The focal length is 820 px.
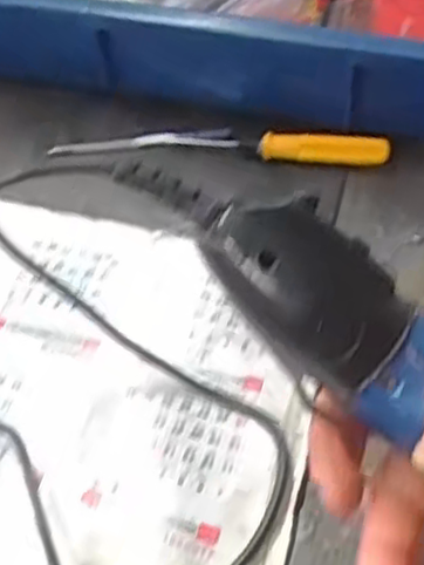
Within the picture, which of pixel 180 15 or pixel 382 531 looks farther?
pixel 180 15

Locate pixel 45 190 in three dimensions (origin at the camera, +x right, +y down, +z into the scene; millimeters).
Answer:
(-97, -53, 470)

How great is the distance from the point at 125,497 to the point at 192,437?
0.127 ft

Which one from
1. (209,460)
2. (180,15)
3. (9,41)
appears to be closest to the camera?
(209,460)

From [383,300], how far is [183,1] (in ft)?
1.029

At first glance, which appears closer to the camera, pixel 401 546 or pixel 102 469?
pixel 401 546

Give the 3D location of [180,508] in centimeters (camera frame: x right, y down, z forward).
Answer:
(-1.3, 9.5, 35.8)

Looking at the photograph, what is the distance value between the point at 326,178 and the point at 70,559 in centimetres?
23.8

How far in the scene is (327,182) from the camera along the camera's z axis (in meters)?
0.456

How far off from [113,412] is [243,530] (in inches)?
3.19

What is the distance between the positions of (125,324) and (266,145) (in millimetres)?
134

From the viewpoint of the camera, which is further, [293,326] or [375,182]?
[375,182]

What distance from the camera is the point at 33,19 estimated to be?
46.4cm

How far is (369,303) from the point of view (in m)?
0.249

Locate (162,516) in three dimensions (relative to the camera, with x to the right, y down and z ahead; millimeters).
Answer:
(-21, 98, 356)

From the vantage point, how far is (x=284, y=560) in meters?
0.342

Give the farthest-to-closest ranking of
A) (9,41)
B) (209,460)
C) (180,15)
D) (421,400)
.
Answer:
(9,41), (180,15), (209,460), (421,400)

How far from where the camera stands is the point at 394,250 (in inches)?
16.84

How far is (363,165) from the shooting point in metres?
0.458

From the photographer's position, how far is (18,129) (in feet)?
1.653

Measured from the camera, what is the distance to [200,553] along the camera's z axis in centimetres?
34.5

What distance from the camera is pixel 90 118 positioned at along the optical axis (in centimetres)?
51.0

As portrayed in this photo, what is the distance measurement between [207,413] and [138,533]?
0.061m
